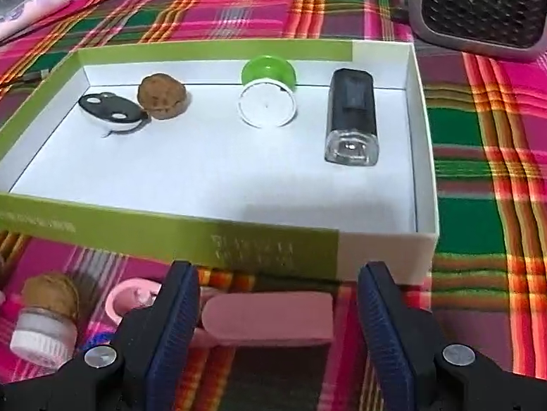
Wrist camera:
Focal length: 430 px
To set a cup down right next to the walnut, which side of the image should it go on, left or right?
=> left
The walnut would end up on which side, left or right, if the picture were turned through 180°?
=> right
When handing tools across in bottom-to-top image order, which of the green-white spool or the pink clip passes over last?
=> the green-white spool
For an observer opposite the camera and looking at it, does the pink clip appear to the left of the black-and-white fob?
=> yes
A lid slides in horizontally and hides the green-white spool only after hiding the black-and-white fob. From which side of the image does it enter: right or left?
=> left
In a depth map coloured red for near and blue for far, would the pink clip be bluer than the green-white spool?
=> no
